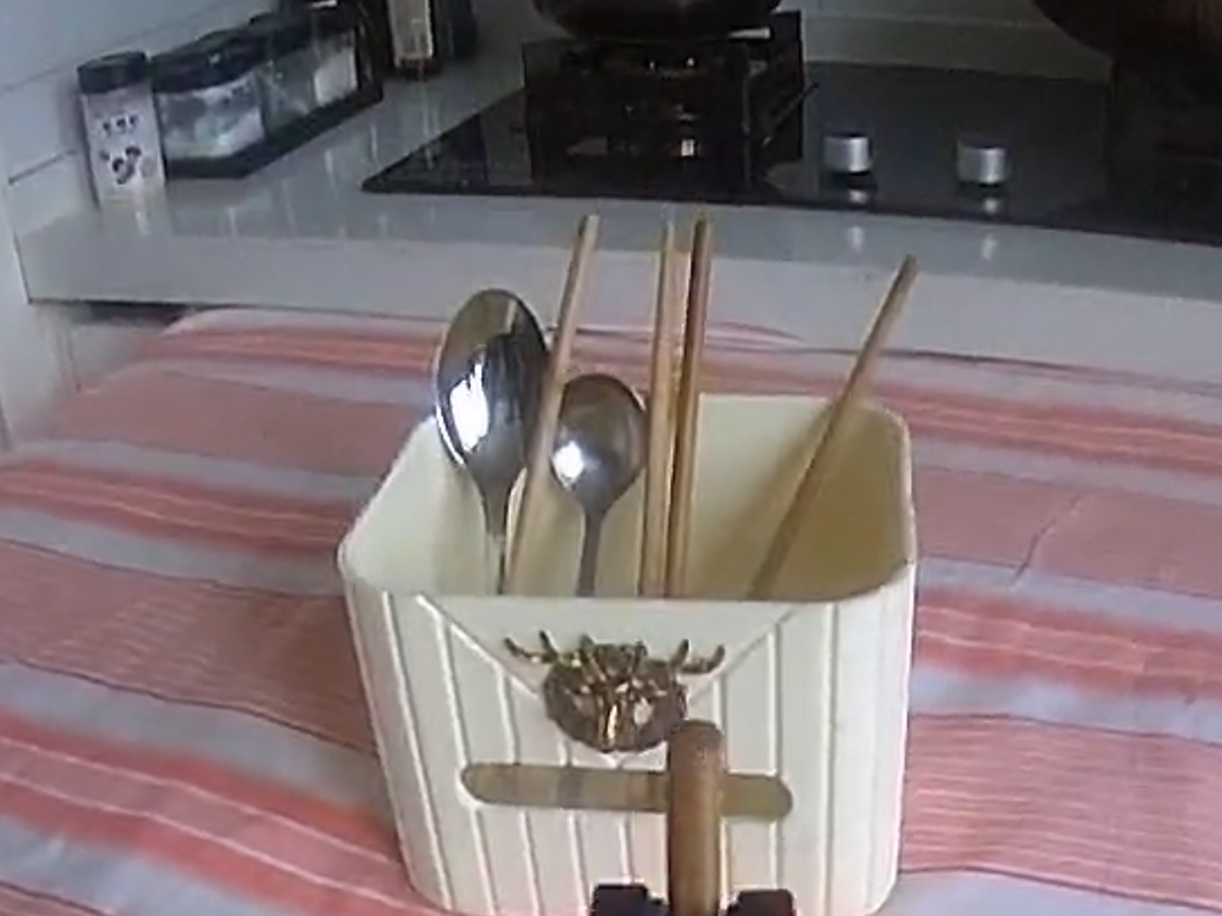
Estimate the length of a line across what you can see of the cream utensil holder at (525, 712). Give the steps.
Real span ≈ 15.4 cm
Edges: (357, 644), (908, 669)
Span in pixels = √((908 − 357)² + (669 − 644)²) = 552 px
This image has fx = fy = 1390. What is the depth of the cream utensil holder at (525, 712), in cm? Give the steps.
Distance = focal length × real span ÷ span in pixels = 1390 × 15.4 ÷ 552 = 38.8 cm
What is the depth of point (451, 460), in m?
0.463
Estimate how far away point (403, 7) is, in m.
1.229
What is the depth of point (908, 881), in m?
0.440
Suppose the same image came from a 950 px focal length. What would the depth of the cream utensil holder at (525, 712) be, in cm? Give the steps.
Distance = focal length × real span ÷ span in pixels = 950 × 15.4 ÷ 552 = 26.5 cm
